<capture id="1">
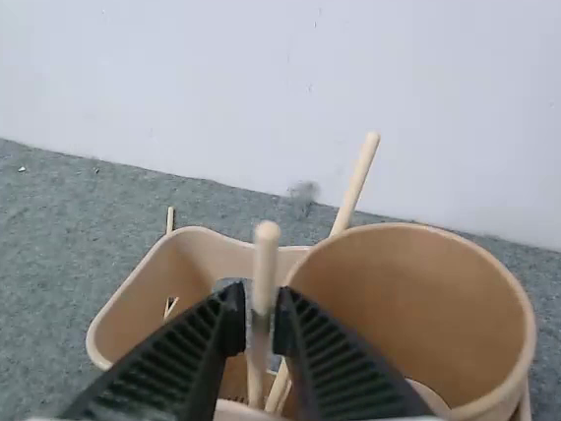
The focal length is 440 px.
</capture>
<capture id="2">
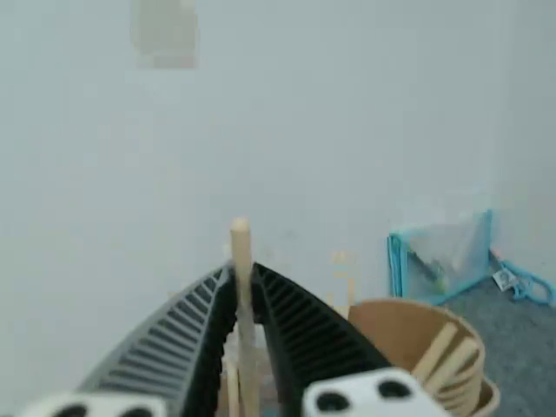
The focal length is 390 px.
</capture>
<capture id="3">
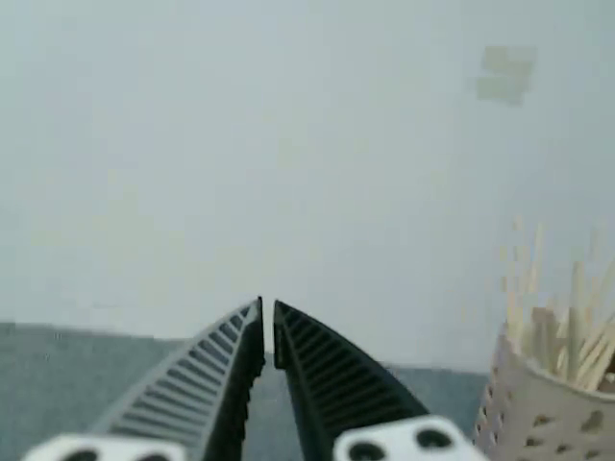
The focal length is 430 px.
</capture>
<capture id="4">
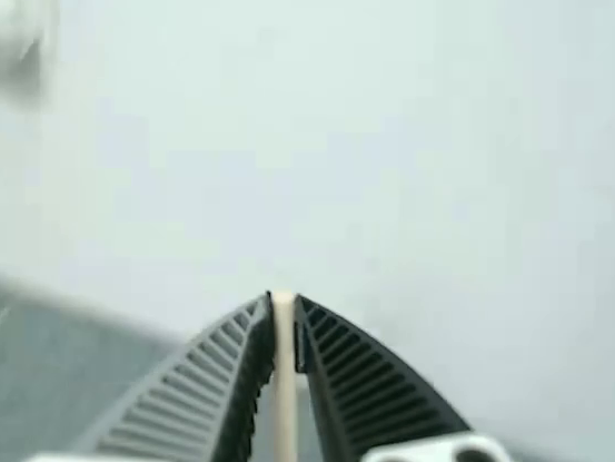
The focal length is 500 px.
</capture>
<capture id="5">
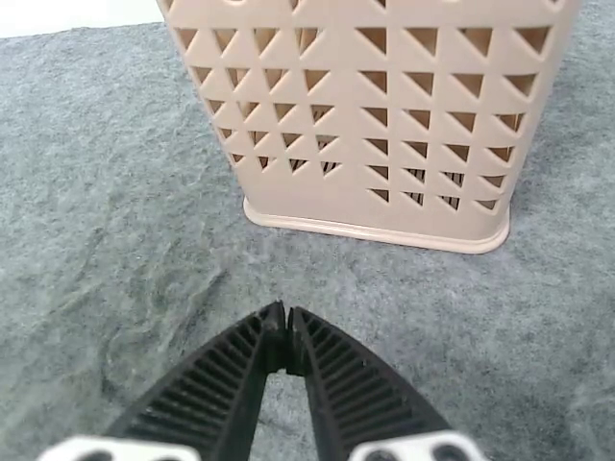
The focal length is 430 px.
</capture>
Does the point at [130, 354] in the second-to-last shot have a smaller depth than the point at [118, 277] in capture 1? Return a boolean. False
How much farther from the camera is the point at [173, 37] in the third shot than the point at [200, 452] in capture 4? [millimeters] 347 mm.
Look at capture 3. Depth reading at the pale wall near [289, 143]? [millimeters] About 457 mm.
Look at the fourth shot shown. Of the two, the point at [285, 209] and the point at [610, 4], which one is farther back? The point at [285, 209].
